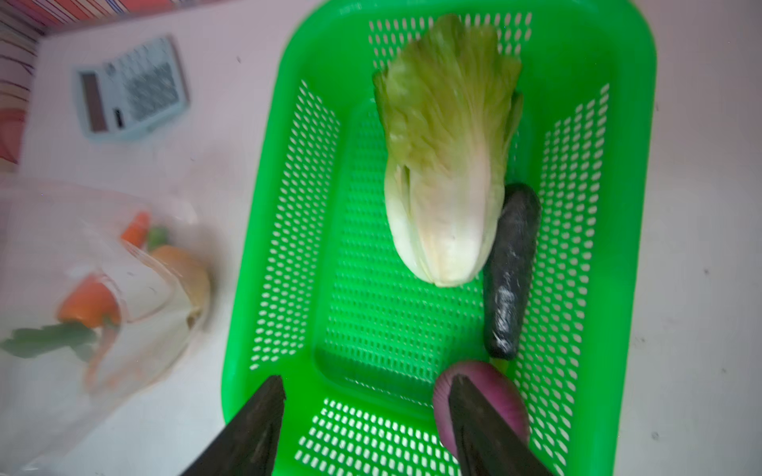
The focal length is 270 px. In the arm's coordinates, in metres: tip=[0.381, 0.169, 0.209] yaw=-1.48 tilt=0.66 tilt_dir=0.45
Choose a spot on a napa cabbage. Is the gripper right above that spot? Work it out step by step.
Napa cabbage: pixel (445, 165)
Going straight down, the gripper lands at: (411, 315)
Error right in the image: about 0.037 m
Error up in the image: about 0.108 m
Image right, in the arm's axes = (cos(yaw), sin(yaw)) = (cos(-1.48), sin(-1.48)) = (0.091, -0.996)
Image up, in the arm's axes = (-sin(yaw), cos(yaw)) = (0.996, 0.091)
Move = error right * image right + error up * image up = 0.037 * (0.091, -0.996) + 0.108 * (0.996, 0.091) = (0.111, -0.027) m
New position = tip + move = (0.381, 0.169) + (0.111, -0.027) = (0.492, 0.142) m
Length of the move = sqrt(0.111^2 + (-0.027)^2) = 0.114 m
Lined up (within 0.02 m)? 0.114 >= 0.02, so no
